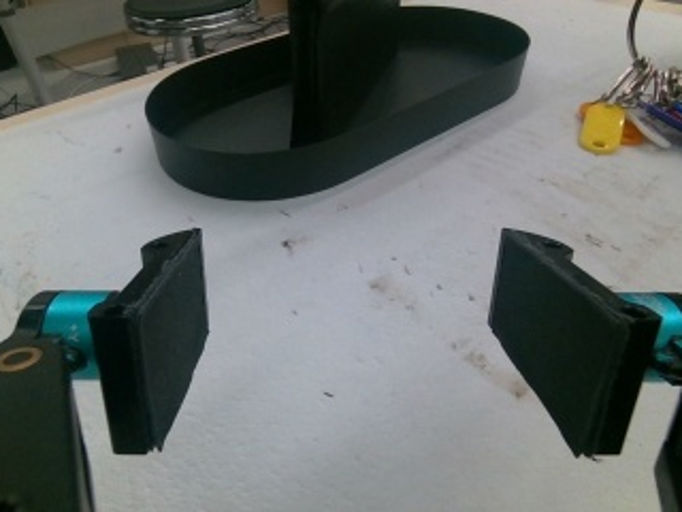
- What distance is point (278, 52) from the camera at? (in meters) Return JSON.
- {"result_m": 0.360}
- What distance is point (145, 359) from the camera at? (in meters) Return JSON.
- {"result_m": 0.073}
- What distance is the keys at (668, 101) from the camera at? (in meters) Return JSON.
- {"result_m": 0.293}
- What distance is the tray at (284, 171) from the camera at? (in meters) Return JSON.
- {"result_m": 0.240}
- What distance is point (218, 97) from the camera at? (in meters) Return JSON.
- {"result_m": 0.342}
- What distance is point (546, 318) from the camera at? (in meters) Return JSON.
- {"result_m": 0.093}
